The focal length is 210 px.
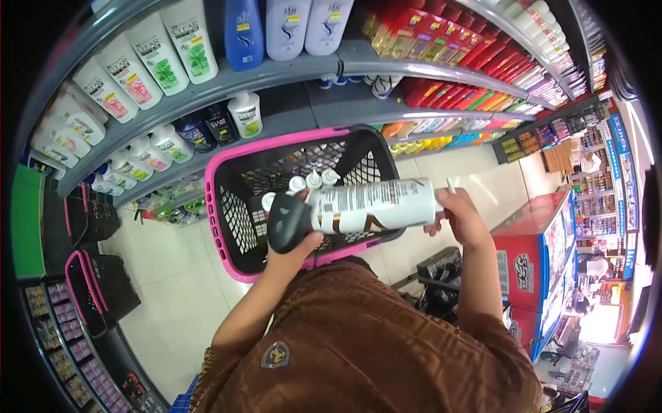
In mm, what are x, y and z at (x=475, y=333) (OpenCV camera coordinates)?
(242, 199, 266)

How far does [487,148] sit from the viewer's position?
73.68 inches

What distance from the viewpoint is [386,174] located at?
678 mm

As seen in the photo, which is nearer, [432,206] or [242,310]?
[432,206]

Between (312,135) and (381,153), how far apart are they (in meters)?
0.24

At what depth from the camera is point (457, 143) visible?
156.3 centimetres

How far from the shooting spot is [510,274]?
4.808ft

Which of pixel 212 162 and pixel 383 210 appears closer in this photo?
pixel 383 210

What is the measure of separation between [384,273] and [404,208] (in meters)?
1.40

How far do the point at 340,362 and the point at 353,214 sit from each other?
201 millimetres

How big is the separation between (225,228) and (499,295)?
2.296ft

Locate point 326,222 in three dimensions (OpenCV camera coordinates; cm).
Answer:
(-1.4, 0.7, 32.2)

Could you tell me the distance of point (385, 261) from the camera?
5.217 ft

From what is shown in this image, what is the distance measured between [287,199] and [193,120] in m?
0.40

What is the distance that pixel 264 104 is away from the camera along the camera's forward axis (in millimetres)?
642

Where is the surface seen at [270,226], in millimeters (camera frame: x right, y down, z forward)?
(-96, 13, 308)

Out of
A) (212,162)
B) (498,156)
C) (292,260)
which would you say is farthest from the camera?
(498,156)

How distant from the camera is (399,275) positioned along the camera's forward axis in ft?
5.33

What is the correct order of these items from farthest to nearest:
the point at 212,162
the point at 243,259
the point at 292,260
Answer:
the point at 243,259, the point at 212,162, the point at 292,260

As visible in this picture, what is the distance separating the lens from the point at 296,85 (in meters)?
0.67

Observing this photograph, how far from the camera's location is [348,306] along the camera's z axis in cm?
31.4

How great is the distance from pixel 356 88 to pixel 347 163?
34.1 cm
